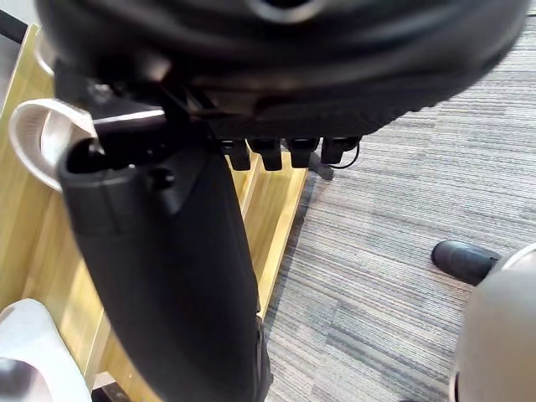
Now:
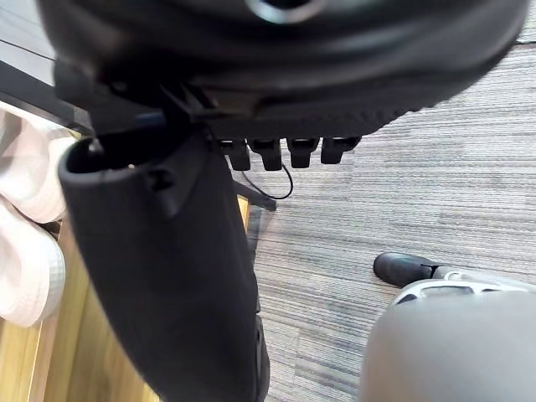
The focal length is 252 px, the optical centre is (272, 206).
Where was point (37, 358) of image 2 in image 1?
hidden
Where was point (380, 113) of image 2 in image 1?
on the gripper
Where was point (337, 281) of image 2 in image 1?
[387, 262]
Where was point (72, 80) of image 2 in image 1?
on the gripper
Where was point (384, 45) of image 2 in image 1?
on the gripper
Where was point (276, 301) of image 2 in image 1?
[318, 270]
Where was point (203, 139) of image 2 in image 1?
on the gripper
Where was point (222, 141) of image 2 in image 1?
on the gripper
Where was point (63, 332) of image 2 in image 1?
hidden
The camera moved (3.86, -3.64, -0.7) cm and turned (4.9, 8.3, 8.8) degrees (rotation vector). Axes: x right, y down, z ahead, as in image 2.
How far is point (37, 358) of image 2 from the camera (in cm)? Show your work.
Match in image 1: hidden, so can't triangulate
Estimated depth ≈ 23.2 cm
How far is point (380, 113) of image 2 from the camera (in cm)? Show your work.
Match in image 1: it moves with the camera, so can't triangulate
Estimated depth ≈ 5.7 cm
